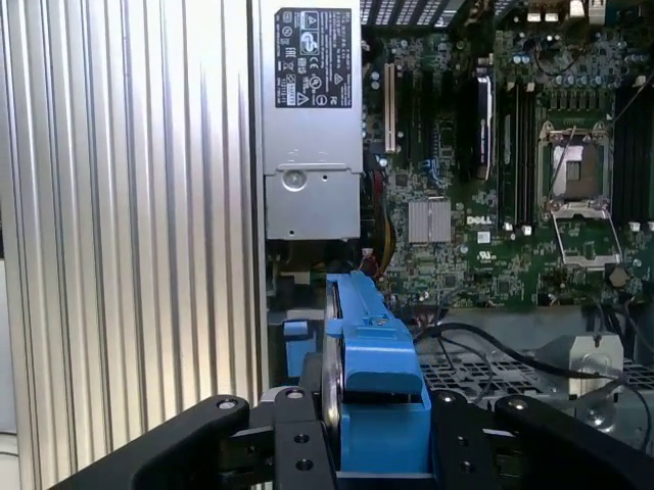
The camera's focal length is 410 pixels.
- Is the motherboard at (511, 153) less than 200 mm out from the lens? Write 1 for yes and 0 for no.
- 0
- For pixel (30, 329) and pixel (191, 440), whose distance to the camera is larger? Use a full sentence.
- In this photo, of pixel (30, 329) and pixel (191, 440), the more distant one is pixel (30, 329).
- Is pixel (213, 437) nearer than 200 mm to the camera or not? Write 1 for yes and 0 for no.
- 1
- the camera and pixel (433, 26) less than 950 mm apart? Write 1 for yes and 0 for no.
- 1
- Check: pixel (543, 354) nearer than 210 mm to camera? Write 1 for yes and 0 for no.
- 0
